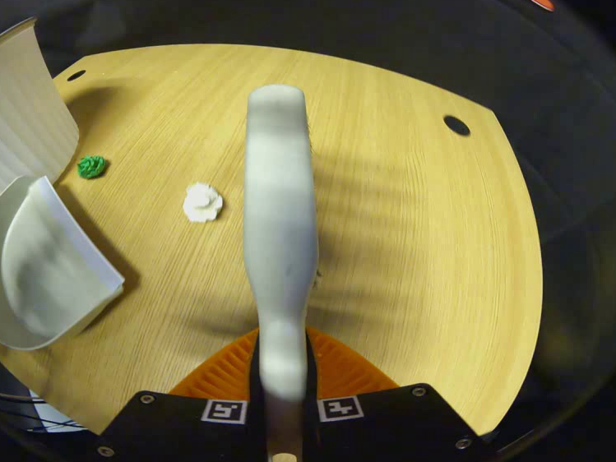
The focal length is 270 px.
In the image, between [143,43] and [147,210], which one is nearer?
[147,210]

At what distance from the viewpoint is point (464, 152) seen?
302 mm

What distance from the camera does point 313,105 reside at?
29.4 cm

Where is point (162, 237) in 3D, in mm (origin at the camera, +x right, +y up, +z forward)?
(-125, -7, 203)

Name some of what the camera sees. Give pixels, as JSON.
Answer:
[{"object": "broom", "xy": [279, 219]}]

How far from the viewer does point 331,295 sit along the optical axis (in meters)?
0.21

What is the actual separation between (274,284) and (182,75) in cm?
38.3

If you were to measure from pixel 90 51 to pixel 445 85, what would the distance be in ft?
2.58

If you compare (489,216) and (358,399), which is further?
(489,216)

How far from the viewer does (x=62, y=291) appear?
0.16 meters

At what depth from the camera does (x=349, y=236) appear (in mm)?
230

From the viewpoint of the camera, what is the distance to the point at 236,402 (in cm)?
7.0

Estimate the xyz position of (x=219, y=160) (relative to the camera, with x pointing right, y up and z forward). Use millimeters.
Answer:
(-88, 80, 244)

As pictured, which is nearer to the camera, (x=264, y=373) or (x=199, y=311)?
(x=264, y=373)

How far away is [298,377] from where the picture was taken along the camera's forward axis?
0.321ft

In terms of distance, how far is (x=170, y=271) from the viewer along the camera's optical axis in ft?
0.63

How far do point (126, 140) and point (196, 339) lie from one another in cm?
26.0

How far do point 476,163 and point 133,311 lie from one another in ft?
1.43
